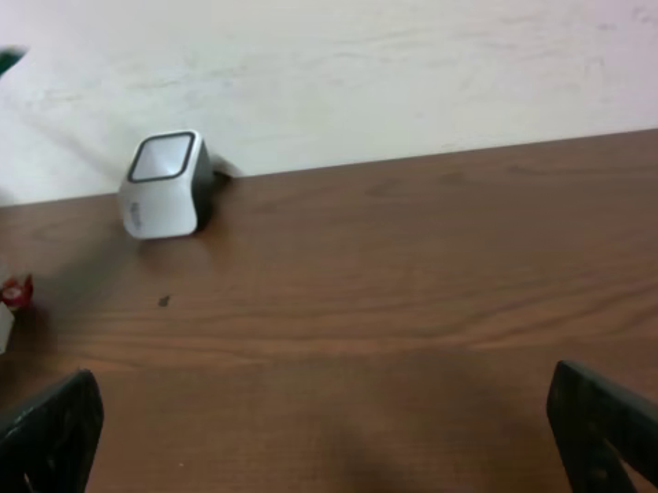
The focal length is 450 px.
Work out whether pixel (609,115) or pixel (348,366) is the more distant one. I'd go with pixel (609,115).
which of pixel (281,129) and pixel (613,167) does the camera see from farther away It's pixel (281,129).
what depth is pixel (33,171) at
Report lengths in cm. Depth: 63.7cm.
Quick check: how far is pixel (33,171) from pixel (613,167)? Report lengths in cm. Somewhere around 76.3cm.
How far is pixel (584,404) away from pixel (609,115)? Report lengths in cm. About 59.7cm, straight-line.
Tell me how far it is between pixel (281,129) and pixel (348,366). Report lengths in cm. Approximately 37.3cm.
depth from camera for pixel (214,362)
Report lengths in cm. 33.3cm from the camera.
